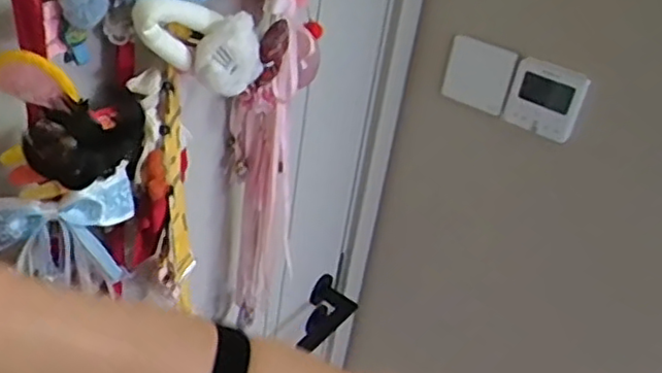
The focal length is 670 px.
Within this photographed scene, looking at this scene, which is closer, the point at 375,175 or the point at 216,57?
the point at 216,57

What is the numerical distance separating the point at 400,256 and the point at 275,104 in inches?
24.21

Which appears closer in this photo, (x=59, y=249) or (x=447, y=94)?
(x=59, y=249)

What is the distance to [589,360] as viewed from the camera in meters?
1.183

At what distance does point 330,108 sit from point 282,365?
594mm

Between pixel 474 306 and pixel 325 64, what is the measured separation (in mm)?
539

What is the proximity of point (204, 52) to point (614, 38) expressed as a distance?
499 mm

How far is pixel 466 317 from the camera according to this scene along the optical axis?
3.909ft

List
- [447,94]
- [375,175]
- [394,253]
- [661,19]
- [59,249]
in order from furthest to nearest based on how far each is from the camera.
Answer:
[394,253]
[375,175]
[447,94]
[661,19]
[59,249]

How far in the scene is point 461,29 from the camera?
0.873m

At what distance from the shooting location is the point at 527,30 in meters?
0.803

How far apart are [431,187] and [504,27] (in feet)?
1.037

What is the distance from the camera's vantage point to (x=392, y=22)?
0.834 meters

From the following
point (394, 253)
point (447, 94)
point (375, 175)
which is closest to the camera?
point (447, 94)

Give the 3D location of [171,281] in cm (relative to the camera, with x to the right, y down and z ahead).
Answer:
(-14.1, 8.5, 59.0)

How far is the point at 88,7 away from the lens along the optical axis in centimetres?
38.7

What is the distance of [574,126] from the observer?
0.838 metres

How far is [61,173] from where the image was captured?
0.416m

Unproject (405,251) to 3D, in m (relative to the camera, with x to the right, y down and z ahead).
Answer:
(0.130, 0.114, 1.158)

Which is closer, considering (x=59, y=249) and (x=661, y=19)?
(x=59, y=249)

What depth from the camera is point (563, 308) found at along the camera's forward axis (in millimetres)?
1129

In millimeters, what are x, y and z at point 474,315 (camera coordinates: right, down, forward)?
(256, 231, 1186)

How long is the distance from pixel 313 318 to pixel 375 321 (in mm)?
199
